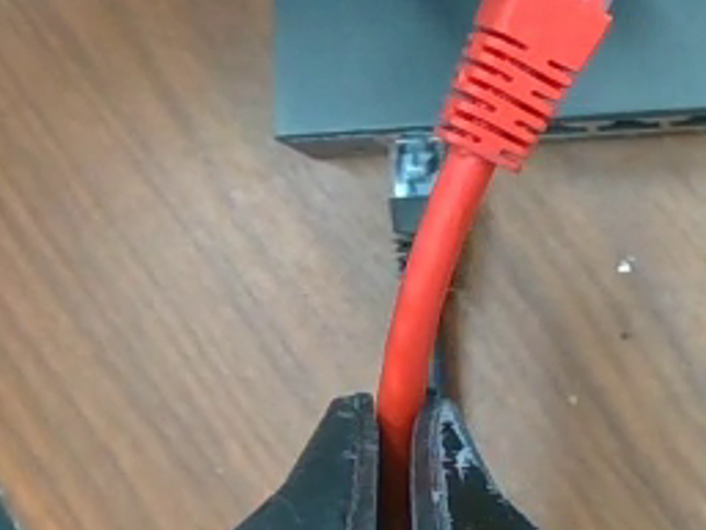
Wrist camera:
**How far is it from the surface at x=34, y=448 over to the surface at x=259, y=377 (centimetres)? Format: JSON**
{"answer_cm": 6.2}

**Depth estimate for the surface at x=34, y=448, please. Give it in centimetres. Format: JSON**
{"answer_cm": 26.7}

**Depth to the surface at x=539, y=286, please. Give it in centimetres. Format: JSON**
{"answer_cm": 23.3}

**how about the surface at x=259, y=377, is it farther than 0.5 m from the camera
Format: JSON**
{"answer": false}

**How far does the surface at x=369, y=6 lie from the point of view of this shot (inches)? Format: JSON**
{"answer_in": 8.8}

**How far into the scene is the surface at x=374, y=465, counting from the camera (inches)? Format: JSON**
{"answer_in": 4.8}

